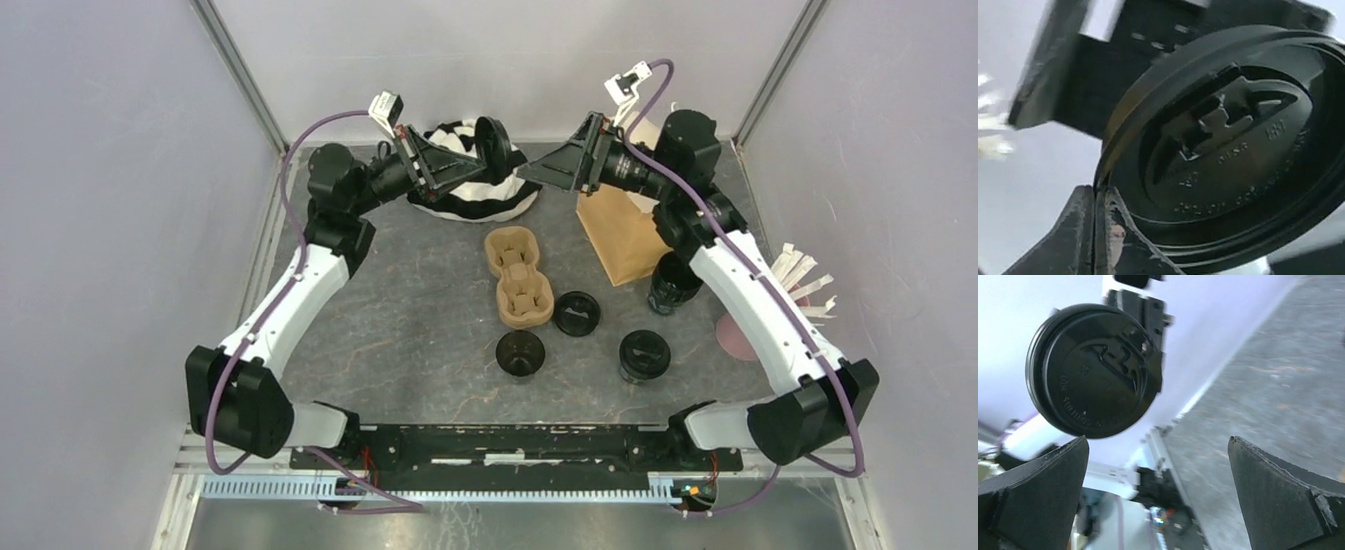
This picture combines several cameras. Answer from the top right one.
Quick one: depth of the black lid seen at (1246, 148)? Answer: It's 16.2 cm away.
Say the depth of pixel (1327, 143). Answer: 17.1 cm, roughly.
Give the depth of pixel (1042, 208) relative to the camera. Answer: 90.3 cm.
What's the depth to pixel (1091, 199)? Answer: Roughly 12.6 cm.
